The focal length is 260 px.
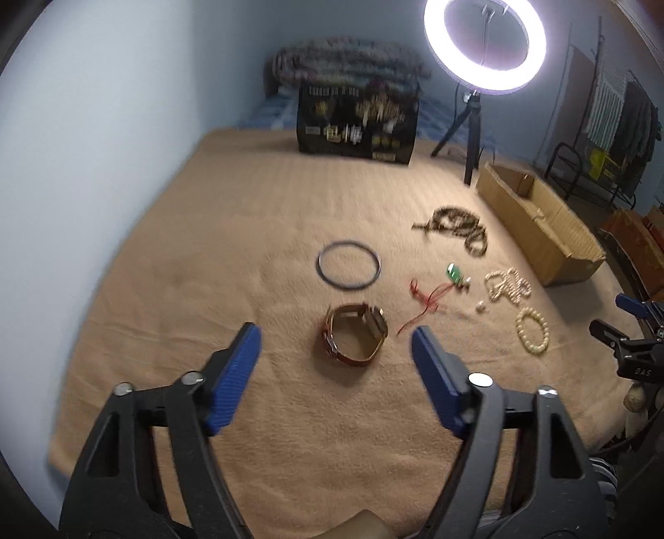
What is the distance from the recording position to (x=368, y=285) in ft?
0.886

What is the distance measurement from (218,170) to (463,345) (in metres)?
0.483

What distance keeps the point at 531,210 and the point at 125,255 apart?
732 mm

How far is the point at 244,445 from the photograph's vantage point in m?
0.155

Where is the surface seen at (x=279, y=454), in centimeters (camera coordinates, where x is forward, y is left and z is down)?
(15.3, 4.1, 14.8)

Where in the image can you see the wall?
(103,125)

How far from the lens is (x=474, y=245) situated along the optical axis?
0.327 metres

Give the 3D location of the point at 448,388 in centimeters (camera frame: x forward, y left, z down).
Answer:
(6.8, -3.7, 4.1)

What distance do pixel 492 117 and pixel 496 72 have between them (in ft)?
5.303

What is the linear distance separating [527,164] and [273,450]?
2512 mm

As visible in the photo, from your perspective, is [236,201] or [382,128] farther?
[382,128]

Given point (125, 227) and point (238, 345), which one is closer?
point (238, 345)

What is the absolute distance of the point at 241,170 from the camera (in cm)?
43.1

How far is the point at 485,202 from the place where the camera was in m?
0.416

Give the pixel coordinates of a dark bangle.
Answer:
(349, 263)

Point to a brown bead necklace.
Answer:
(458,226)

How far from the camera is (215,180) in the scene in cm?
40.5

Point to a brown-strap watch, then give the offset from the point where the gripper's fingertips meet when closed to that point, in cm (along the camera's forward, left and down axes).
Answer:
[355, 333], offset (10.1, -2.2, 3.2)

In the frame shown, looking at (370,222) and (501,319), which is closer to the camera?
(501,319)

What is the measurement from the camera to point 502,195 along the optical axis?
351 millimetres

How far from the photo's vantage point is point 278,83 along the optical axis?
3.210ft

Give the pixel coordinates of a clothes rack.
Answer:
[613,117]

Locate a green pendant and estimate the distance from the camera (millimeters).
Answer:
[432, 290], 270 millimeters
